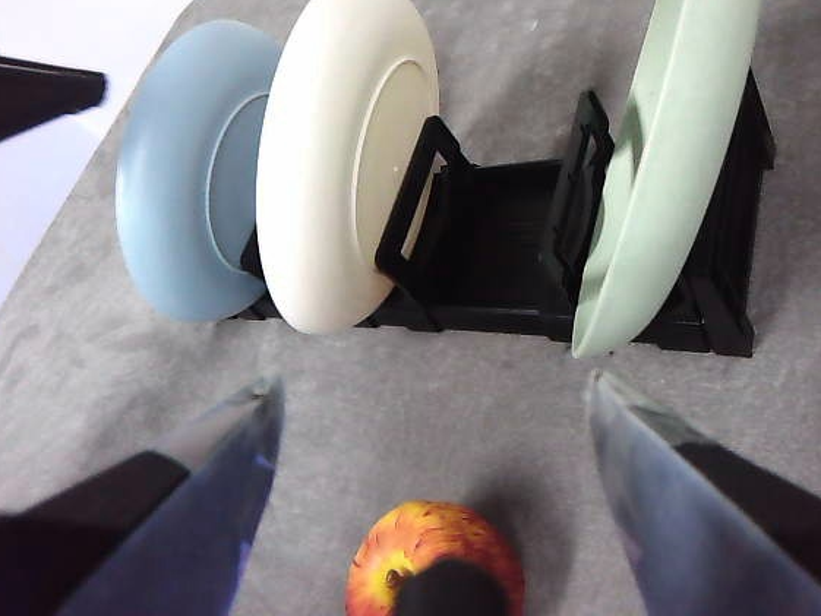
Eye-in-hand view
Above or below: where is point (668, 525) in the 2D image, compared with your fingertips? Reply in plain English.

In the 2D image, point (668, 525) is below the fingertips.

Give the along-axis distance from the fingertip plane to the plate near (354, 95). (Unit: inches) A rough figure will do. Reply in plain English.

The along-axis distance from the fingertips to the plate near (354, 95) works out to 8 inches.

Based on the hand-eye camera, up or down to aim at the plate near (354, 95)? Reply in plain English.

From the wrist cam's viewpoint, getting the tool on the plate near (354, 95) means going up.

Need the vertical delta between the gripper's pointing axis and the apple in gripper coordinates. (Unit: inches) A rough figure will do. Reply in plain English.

In the end effector's frame, the apple's up/down displacement from the approach line is 5 inches down.

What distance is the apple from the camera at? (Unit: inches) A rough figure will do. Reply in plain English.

In this image, the depth of the apple is roughly 11 inches.

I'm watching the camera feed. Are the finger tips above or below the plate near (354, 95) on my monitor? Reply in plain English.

In the photo, the finger tips are below the plate near (354, 95).

